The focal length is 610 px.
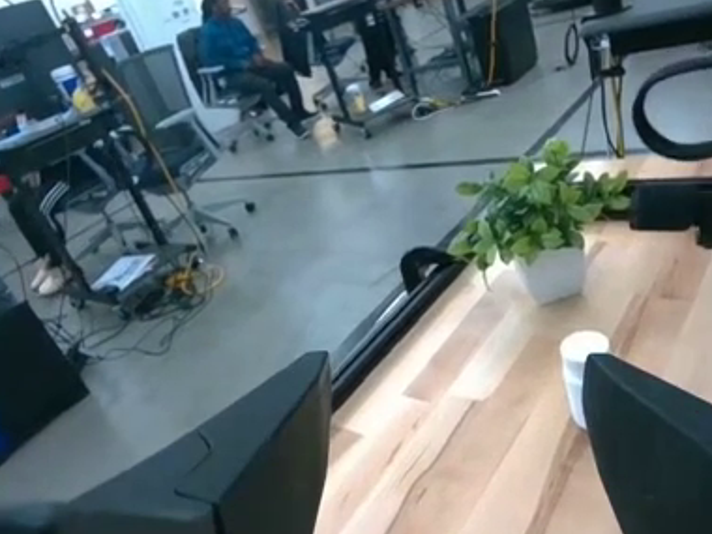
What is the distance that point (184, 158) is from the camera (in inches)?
133.56

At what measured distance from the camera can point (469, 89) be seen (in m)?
4.121

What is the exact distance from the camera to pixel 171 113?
3.384 metres

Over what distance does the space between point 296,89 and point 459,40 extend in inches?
44.55

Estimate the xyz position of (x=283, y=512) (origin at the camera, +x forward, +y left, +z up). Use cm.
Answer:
(7.9, 0.9, -3.2)

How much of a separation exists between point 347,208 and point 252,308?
89.8 cm

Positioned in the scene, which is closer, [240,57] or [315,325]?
[315,325]

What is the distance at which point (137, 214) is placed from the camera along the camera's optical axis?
3495mm

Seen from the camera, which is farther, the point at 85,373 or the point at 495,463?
the point at 85,373

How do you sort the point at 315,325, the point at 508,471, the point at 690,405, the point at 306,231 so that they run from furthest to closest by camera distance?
the point at 306,231, the point at 315,325, the point at 508,471, the point at 690,405

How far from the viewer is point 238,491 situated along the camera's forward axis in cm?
6.4

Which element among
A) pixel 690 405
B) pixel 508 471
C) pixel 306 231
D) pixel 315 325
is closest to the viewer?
pixel 690 405

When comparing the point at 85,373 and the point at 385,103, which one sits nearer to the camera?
the point at 85,373

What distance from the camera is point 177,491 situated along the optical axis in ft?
0.202

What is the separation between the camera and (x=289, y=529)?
8.1 centimetres

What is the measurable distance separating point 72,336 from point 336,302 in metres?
1.418

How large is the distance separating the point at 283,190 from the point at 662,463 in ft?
13.073

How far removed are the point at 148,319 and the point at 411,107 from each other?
232.2cm

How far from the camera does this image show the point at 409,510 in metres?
0.461

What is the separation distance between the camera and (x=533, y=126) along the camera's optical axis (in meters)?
3.381

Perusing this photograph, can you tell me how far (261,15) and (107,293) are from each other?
9.314 feet

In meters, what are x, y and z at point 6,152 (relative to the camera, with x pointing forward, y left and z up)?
(2.702, 1.485, 0.488)

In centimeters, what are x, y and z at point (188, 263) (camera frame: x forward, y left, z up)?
(305.3, 81.6, 1.8)
